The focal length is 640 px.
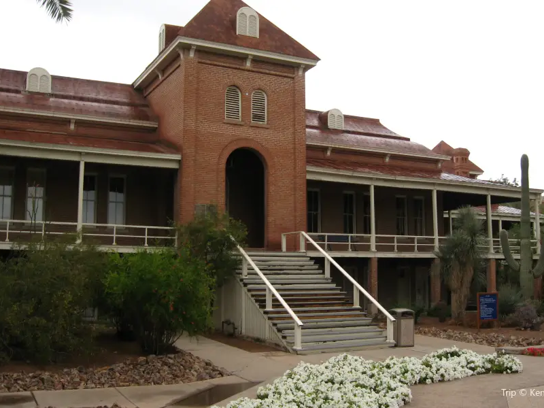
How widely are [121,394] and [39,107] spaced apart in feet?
51.8

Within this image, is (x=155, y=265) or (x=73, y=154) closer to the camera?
(x=155, y=265)

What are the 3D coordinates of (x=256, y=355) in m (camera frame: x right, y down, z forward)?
(-0.36, 3.45, 14.67)

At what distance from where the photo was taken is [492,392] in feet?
32.0

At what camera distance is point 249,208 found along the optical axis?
2496 centimetres

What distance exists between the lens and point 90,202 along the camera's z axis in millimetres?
22673

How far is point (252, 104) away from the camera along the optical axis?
76.3ft

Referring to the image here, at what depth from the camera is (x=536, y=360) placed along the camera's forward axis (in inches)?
516

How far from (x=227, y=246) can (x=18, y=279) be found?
722 centimetres

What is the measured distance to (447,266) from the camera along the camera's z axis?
22845mm

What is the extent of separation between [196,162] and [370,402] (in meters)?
14.1

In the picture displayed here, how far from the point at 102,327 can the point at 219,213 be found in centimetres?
730

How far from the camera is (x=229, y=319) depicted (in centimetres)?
1882

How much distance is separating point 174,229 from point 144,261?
5.49 m

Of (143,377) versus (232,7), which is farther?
(232,7)

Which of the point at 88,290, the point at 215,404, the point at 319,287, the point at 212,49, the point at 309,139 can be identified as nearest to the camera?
the point at 215,404

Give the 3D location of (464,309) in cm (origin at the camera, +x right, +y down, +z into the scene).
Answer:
(667, 366, 2222)

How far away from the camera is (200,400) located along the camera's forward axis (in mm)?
10048

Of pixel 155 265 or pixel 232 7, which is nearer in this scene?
pixel 155 265

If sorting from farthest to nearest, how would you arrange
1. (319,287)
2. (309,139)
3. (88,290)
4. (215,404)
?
(309,139) → (319,287) → (88,290) → (215,404)

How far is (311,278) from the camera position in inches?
766

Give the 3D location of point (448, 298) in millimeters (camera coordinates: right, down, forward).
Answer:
(8513, 4576, 30985)

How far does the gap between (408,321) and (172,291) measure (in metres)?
6.58
